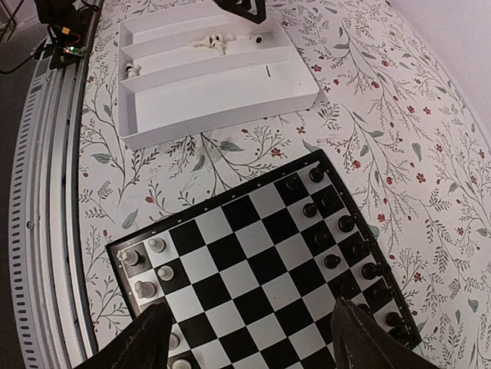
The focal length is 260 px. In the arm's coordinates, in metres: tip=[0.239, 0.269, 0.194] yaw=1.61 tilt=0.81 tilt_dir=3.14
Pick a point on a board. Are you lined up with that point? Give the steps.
Board: pixel (254, 254)
Going straight down, the gripper lands at: (241, 294)
Error right in the image ≈ 0.014 m
Error up in the image ≈ 0.041 m
Image right, in the arm's axes = (cos(yaw), sin(yaw)) = (cos(1.61), sin(1.61)) = (-0.039, 0.999)
Image up, in the arm's axes = (-sin(yaw), cos(yaw)) = (-0.999, -0.039)
Move = error right × image right + error up × image up = 0.014 × (-0.039, 0.999) + 0.041 × (-0.999, -0.039) = (-0.042, 0.012) m
Target = tip + move = (0.239, 0.269) + (-0.042, 0.012) = (0.197, 0.281) m
Length of the move = √((-0.042)² + 0.012²) = 0.044 m
Lined up (within 0.02 m)? 0.044 ≥ 0.02, so no
